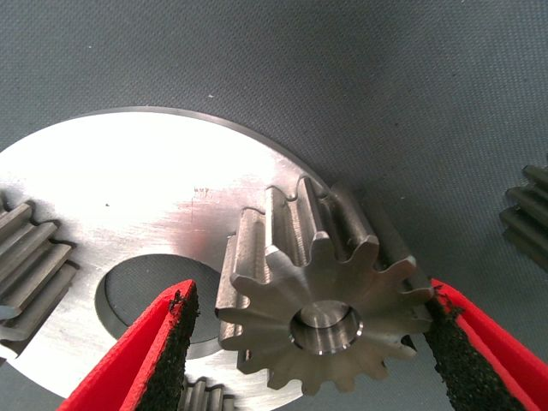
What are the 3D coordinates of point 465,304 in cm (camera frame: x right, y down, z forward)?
(4.5, 2.5, 7.9)

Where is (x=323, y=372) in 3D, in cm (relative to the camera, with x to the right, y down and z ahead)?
(1.1, 4.4, 8.4)

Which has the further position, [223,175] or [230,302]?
[223,175]

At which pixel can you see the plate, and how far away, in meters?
(128, 205), 0.096 meters

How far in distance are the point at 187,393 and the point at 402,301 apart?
100 mm

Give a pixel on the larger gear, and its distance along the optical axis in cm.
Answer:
(322, 294), 7.2 cm

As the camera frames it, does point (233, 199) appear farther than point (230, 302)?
Yes

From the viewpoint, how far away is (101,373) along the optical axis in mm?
62

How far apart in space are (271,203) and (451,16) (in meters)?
0.068

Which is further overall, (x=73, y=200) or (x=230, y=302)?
(x=73, y=200)

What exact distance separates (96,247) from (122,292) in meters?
0.025

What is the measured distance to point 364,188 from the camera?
105 millimetres

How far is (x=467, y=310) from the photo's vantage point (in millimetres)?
77

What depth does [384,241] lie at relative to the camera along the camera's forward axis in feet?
0.249

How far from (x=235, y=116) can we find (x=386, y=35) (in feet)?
0.150

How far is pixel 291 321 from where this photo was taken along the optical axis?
81 millimetres

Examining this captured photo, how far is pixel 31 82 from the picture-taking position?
8.6 cm

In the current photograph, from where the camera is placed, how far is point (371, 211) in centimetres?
8.9

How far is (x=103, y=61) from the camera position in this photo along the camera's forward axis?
0.279 ft
